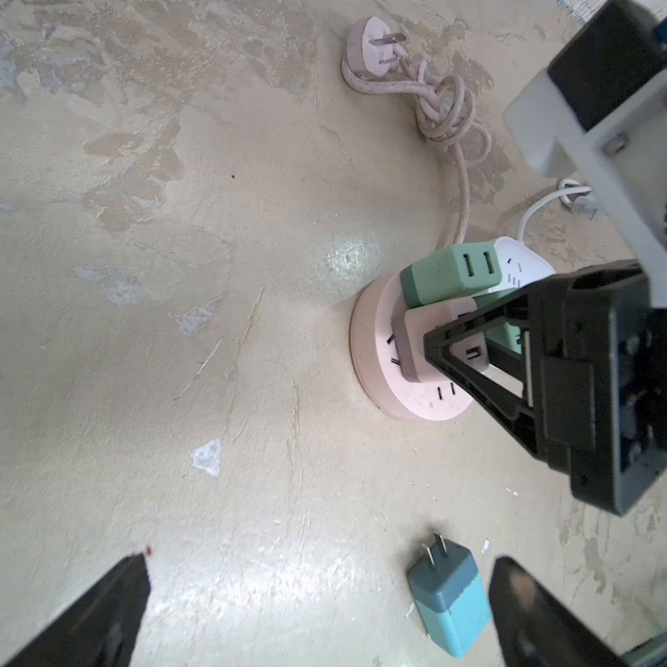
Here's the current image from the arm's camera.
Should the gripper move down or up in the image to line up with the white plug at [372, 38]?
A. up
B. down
A

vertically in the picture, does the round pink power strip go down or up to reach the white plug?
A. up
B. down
A

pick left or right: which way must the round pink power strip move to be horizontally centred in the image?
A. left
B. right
A

